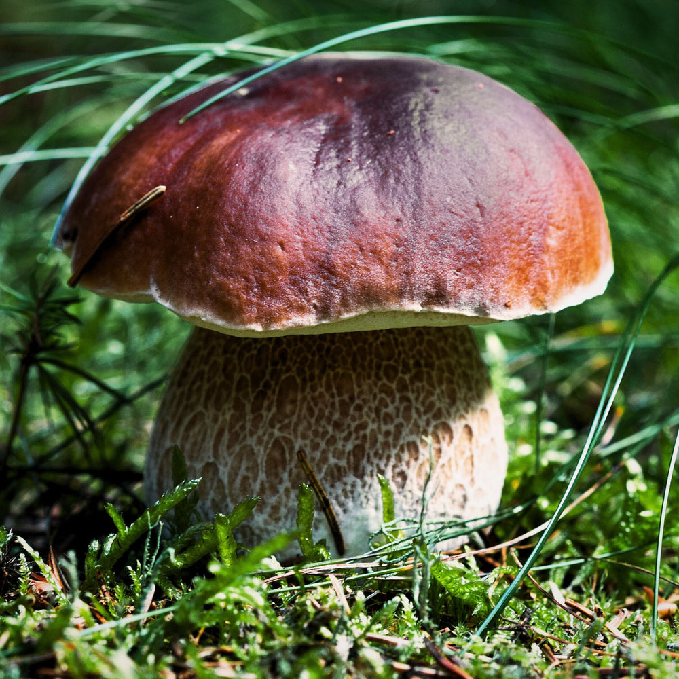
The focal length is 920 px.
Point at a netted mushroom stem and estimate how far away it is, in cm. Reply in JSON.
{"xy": [332, 427], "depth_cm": 20.6}
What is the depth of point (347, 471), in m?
0.205
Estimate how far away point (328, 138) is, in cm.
18.9
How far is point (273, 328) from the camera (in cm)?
17.7
